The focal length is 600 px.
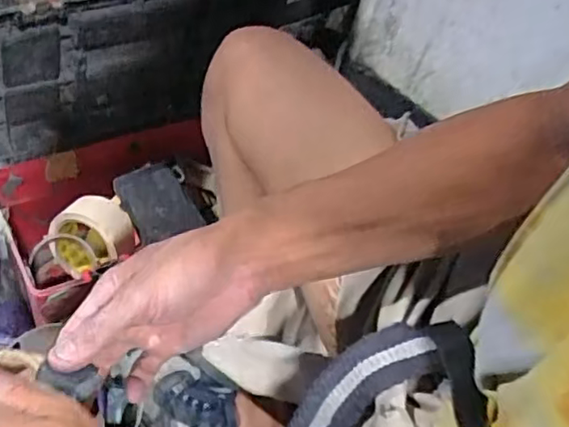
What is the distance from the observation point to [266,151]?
1.774ft

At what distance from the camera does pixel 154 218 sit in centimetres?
74.7

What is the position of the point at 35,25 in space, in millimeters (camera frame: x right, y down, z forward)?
(-259, -197, 574)

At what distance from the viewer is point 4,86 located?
0.616 metres

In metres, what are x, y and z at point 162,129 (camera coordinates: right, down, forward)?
(-0.171, -0.116, 0.811)

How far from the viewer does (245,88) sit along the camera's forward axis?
0.533 meters

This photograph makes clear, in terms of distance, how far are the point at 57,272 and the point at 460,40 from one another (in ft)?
1.700

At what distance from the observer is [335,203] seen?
0.406m

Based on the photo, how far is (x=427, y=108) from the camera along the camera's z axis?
0.673 metres

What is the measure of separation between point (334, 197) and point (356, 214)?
17 millimetres

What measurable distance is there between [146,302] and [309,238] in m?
0.112

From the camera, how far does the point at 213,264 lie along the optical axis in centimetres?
36.5

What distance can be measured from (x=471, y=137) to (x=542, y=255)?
4.41 inches

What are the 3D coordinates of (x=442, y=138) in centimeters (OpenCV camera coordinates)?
(9.6, -5.0, 42.8)

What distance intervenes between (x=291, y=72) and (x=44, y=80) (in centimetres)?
31.3

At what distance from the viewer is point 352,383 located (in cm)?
40.8

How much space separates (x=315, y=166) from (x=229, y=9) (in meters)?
0.303

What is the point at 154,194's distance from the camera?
29.32 inches
